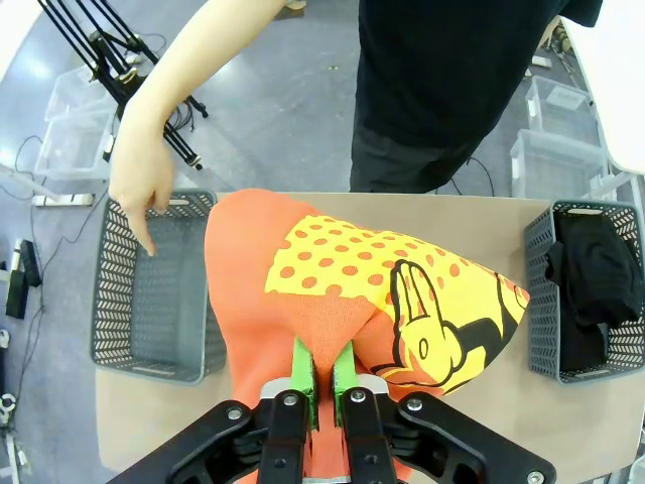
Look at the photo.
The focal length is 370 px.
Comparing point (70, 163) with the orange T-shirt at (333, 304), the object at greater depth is point (70, 163).
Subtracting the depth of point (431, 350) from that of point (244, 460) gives -1.3 inches.
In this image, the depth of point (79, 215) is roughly 66.1 inches.
